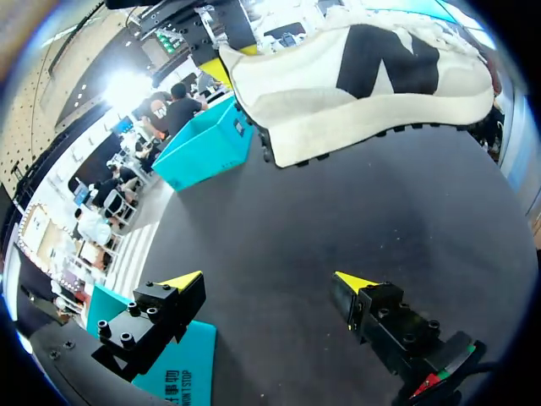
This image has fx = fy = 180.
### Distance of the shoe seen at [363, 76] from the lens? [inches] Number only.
3.0

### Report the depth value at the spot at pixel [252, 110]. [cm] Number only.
12.1

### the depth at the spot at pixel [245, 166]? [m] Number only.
0.482

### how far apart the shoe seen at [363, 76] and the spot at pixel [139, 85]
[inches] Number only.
273.2

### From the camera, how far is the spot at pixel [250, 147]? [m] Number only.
0.540

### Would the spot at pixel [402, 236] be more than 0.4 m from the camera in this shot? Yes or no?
No.

